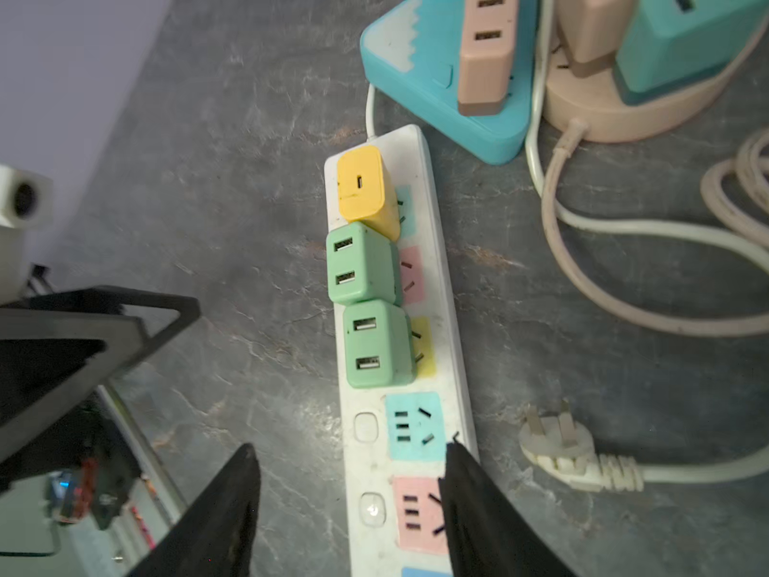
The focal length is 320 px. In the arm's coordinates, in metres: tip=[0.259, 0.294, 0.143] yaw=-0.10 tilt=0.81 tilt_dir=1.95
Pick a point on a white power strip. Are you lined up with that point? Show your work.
White power strip: at (395, 435)
Going straight down, the gripper lands at: (425, 420)
Gap right in the picture ≈ -0.018 m
Gap up in the picture ≈ -0.009 m
Picture right, in the arm's axes = (cos(yaw), sin(yaw)) = (cos(-0.10), sin(-0.10)) = (0.995, -0.100)
Picture up, in the arm's axes = (-sin(yaw), cos(yaw)) = (0.100, 0.995)
Move = gap right · picture right + gap up · picture up = -0.018 · (0.995, -0.100) + (-0.009) · (0.100, 0.995) = (-0.019, -0.007) m
Goal = tip + move = (0.259, 0.294) + (-0.019, -0.007) = (0.240, 0.287) m
Length of the move = √((-0.019)² + (-0.007)²) = 0.02025 m
Lined up (within 0.02 m)? 0.02025 ≥ 0.02, so no
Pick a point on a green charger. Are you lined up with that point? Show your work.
Green charger: at (363, 273)
Going straight down, the gripper lands at: (425, 420)
Gap right in the picture ≈ -0.018 m
Gap up in the picture ≈ 0.072 m
Picture right, in the arm's axes = (cos(yaw), sin(yaw)) = (cos(-0.10), sin(-0.10)) = (0.995, -0.100)
Picture up, in the arm's axes = (-sin(yaw), cos(yaw)) = (0.100, 0.995)
Move = gap right · picture right + gap up · picture up = -0.018 · (0.995, -0.100) + 0.072 · (0.100, 0.995) = (-0.011, 0.073) m
Goal = tip + move = (0.259, 0.294) + (-0.011, 0.073) = (0.248, 0.367) m
Length of the move = √((-0.011)² + 0.073²) = 0.074 m
Lined up (within 0.02 m)? 0.074 ≥ 0.02, so no
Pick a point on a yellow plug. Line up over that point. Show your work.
Yellow plug: at (366, 189)
Going straight down, the gripper lands at: (425, 420)
Gap right in the picture ≈ -0.018 m
Gap up in the picture ≈ 0.118 m
Picture right, in the arm's axes = (cos(yaw), sin(yaw)) = (cos(-0.10), sin(-0.10)) = (0.995, -0.100)
Picture up, in the arm's axes = (-sin(yaw), cos(yaw)) = (0.100, 0.995)
Move = gap right · picture right + gap up · picture up = -0.018 · (0.995, -0.100) + 0.118 · (0.100, 0.995) = (-0.006, 0.119) m
Goal = tip + move = (0.259, 0.294) + (-0.006, 0.119) = (0.253, 0.413) m
Length of the move = √((-0.006)² + 0.119²) = 0.119 m
Lined up already (within 0.02 m)? 0.119 ≥ 0.02, so no
